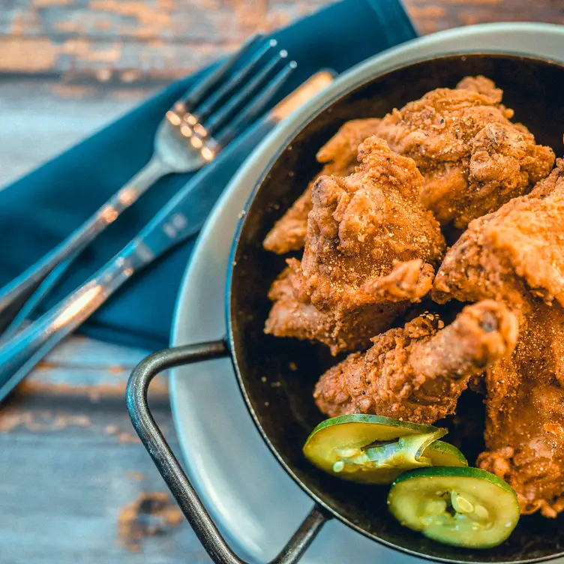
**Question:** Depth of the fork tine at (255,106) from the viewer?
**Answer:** 394 millimeters or so.

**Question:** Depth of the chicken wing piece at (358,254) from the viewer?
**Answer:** 292 millimeters or so.

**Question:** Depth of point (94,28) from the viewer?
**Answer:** 437 millimeters or so.

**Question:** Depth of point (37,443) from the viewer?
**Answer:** 408 millimeters or so.

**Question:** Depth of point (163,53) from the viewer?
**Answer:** 432 millimeters or so.

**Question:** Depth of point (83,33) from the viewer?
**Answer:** 437 millimeters or so.

